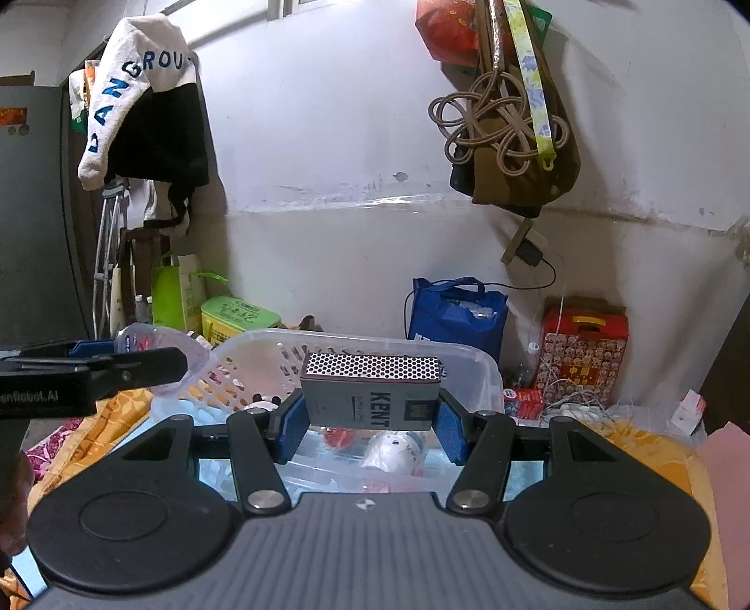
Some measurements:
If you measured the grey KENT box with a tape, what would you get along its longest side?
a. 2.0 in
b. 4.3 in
a
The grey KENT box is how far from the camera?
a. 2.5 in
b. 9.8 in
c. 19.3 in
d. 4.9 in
d
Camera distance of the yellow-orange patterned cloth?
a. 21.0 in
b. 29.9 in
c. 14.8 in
a
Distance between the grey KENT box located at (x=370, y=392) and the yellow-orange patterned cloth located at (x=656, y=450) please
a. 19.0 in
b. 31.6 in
b
